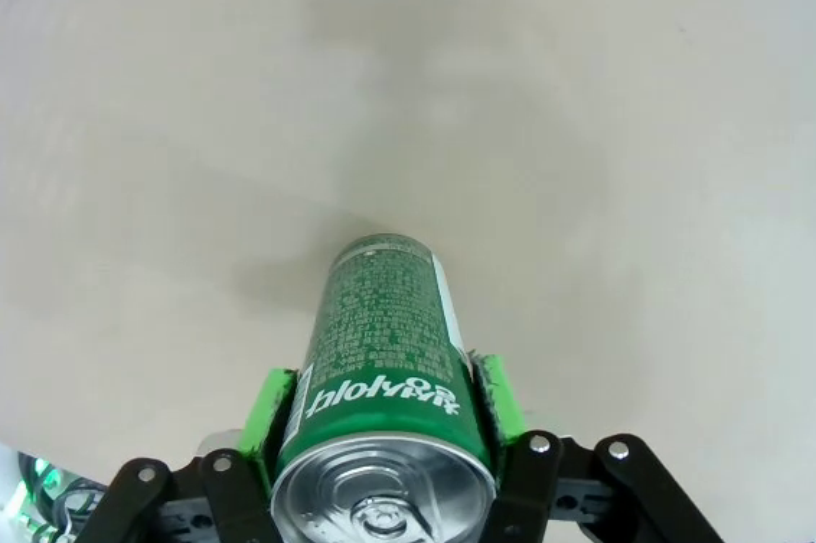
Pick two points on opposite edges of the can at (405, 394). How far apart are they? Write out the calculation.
Actual size ≈ 4.2 cm
Opposite edges: (293, 400), (473, 391)
Size in pixels = √((473 − 293)² + (400 − 391)²) = 180 px
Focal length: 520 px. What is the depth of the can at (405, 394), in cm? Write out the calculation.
Distance = focal length × actual size / size in pixels = 520 × 4.2 / 180 = 12.1 cm
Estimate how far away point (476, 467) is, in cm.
9.3
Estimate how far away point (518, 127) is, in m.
0.211
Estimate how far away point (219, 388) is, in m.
0.250
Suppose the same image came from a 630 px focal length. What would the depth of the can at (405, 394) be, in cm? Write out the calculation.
Distance = focal length × actual size / size in pixels = 630 × 4.2 / 180 = 14.7 cm
